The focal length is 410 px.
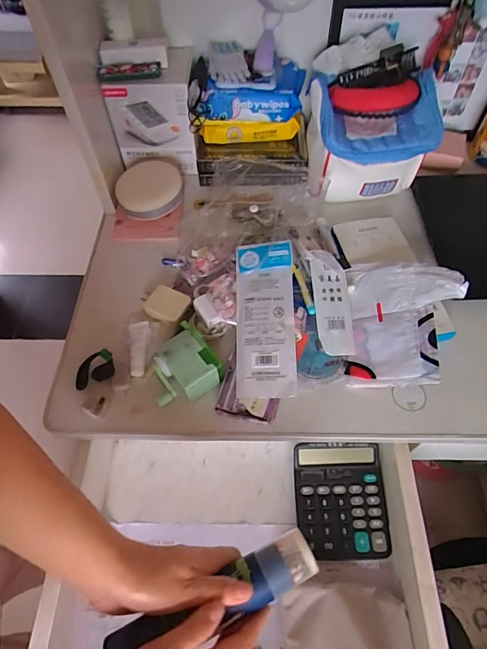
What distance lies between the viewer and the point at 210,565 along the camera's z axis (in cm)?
34.9

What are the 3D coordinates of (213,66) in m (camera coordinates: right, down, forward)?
(-0.046, -0.393, 0.621)

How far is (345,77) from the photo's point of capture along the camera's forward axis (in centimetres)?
60.9

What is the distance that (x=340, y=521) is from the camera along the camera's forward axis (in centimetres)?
53.0

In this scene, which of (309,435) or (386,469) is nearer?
(309,435)

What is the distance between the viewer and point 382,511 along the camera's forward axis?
0.532 m

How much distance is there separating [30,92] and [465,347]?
92.86 inches

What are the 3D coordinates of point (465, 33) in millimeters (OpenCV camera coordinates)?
(332, -435, 609)

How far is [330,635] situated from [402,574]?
11.7cm

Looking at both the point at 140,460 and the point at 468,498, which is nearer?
the point at 140,460

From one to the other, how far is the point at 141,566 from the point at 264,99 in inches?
24.76

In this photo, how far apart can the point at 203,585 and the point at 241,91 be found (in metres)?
0.641

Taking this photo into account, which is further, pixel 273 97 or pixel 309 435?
pixel 273 97

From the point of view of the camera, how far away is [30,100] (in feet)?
6.786

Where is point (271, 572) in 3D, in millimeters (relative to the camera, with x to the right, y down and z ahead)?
(24, 216, 355)

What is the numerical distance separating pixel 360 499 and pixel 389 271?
1.003ft

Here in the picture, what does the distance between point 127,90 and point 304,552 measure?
2.118 feet

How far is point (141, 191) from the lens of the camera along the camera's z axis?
637 millimetres

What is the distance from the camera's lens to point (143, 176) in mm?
648

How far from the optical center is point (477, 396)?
50.7 cm

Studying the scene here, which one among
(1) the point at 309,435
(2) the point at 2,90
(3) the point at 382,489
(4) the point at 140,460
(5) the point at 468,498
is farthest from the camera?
(2) the point at 2,90

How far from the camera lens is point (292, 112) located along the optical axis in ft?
2.121

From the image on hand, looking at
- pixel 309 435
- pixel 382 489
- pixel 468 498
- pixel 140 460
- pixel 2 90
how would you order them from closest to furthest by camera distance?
pixel 309 435, pixel 382 489, pixel 140 460, pixel 468 498, pixel 2 90
